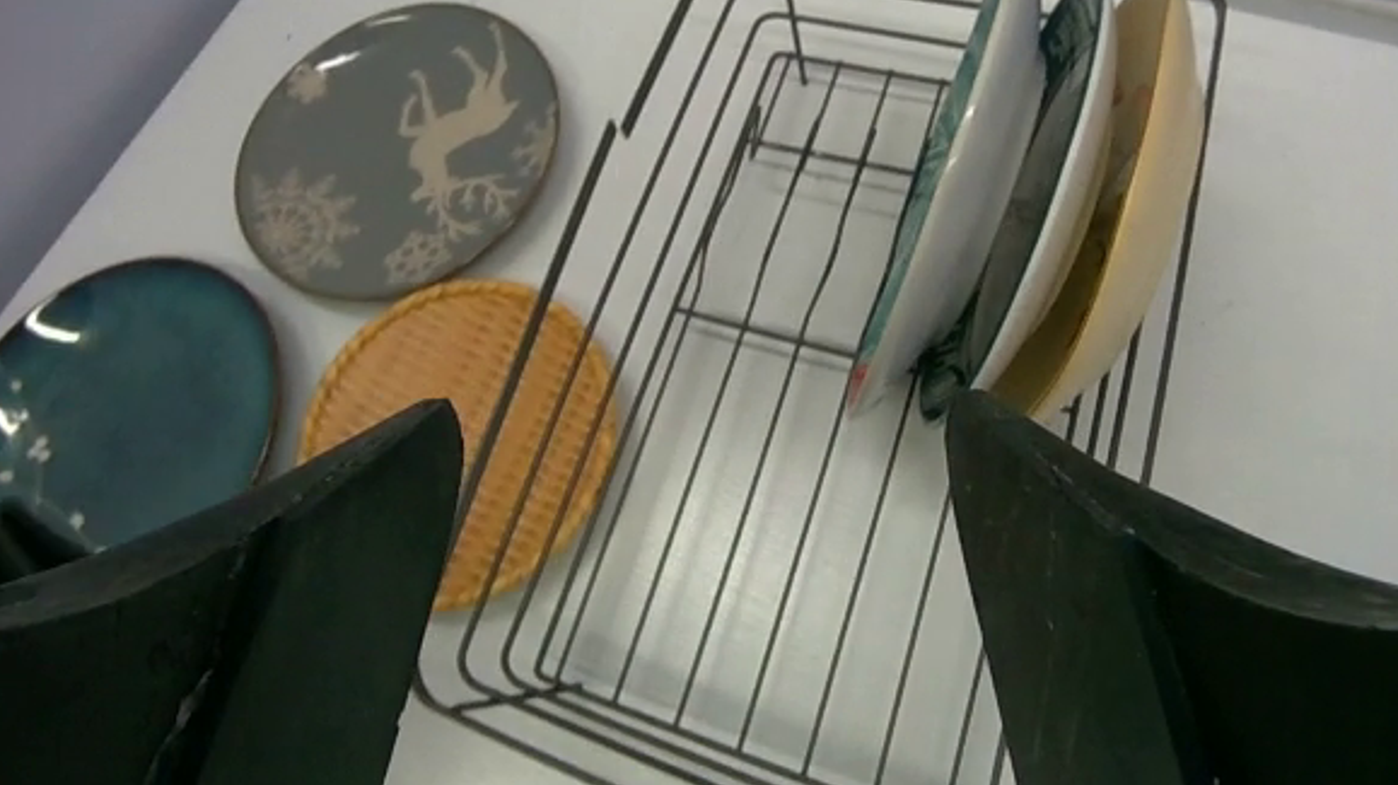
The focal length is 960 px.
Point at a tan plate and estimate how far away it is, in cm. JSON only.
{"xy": [1099, 307], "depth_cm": 30.3}
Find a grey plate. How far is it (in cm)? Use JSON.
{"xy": [402, 148], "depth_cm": 59.7}
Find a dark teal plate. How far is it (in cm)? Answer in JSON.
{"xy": [117, 414], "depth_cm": 54.5}
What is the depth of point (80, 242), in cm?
61.6
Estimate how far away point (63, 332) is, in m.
0.564
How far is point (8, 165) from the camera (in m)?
0.616
